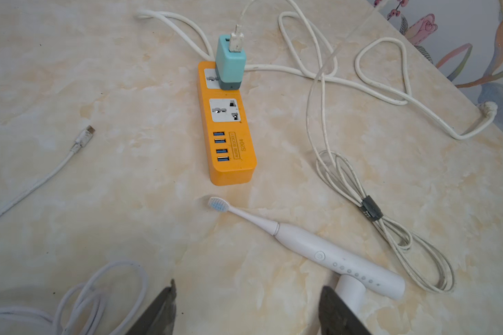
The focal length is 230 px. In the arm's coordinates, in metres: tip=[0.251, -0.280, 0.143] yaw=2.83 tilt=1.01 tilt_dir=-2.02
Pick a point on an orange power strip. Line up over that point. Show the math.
Orange power strip: pixel (228, 139)
Where the gripper would land: (218, 308)
Offset right in the image ≈ -0.001 m
Offset up in the image ≈ 0.154 m
Image right, in the arm's axes = (cos(yaw), sin(yaw)) = (cos(2.83), sin(2.83)) = (-0.952, 0.307)
Image up, in the arm's axes = (-sin(yaw), cos(yaw)) = (-0.307, -0.952)
Move = offset right * image right + offset up * image up = -0.001 * (-0.952, 0.307) + 0.154 * (-0.307, -0.952) = (-0.046, -0.147) m
New position = tip + move = (0.251, -0.280) + (-0.046, -0.147) = (0.205, -0.427) m
Distance to move = sqrt((-0.046)^2 + (-0.147)^2) = 0.154 m
Already lined up (within 0.02 m)? 0.154 >= 0.02, so no
